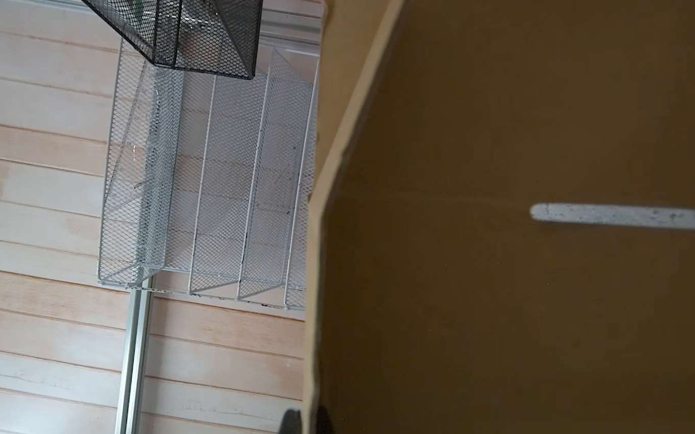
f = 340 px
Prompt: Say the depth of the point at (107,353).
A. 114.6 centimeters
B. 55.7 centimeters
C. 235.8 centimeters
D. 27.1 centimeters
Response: B

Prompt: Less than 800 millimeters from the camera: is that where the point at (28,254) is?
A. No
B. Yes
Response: B

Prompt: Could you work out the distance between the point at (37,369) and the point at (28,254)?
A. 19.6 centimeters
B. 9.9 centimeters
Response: A

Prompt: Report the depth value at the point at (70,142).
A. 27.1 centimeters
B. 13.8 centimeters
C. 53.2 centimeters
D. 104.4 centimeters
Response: C

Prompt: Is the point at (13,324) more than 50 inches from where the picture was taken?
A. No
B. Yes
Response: A

